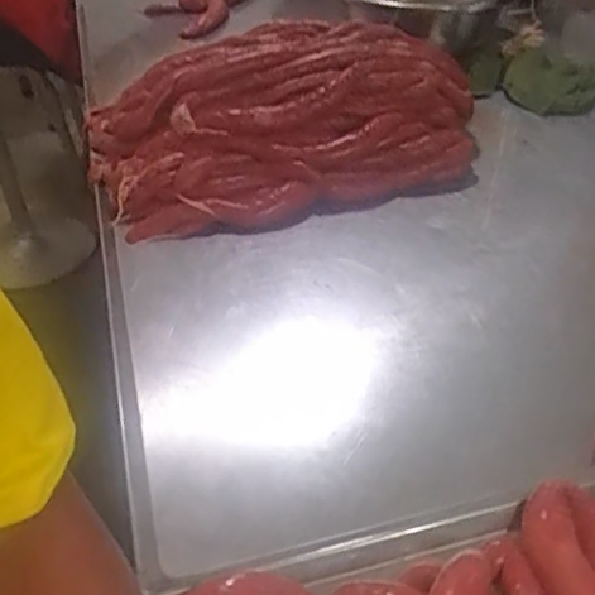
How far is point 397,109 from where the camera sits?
0.888 metres

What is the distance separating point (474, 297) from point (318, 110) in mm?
314

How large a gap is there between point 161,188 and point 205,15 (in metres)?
0.582

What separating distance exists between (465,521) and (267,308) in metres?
0.304

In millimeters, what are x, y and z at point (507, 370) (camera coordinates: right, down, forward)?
(195, 68, 673)

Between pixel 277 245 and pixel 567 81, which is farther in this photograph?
pixel 567 81

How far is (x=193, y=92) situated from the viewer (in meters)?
0.906

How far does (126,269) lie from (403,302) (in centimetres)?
30.3

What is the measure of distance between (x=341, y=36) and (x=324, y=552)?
664 mm

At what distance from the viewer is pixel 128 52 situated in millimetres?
1344

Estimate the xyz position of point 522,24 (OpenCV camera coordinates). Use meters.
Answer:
(0.345, -0.418, 1.106)

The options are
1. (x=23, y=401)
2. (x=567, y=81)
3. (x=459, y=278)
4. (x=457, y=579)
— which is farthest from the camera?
(x=567, y=81)

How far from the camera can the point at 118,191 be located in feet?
2.951

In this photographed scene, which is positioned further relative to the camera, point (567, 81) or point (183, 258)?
point (567, 81)

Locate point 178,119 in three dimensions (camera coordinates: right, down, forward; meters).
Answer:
(-0.147, -0.221, 0.907)

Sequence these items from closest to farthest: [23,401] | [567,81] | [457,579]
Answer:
[23,401] < [457,579] < [567,81]

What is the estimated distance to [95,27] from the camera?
1455mm

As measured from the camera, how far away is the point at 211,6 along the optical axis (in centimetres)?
134.6

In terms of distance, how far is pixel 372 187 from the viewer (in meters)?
0.875

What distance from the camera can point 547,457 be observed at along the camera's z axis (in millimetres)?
595

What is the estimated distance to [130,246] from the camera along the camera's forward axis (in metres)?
0.835

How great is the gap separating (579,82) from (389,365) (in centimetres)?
51.7
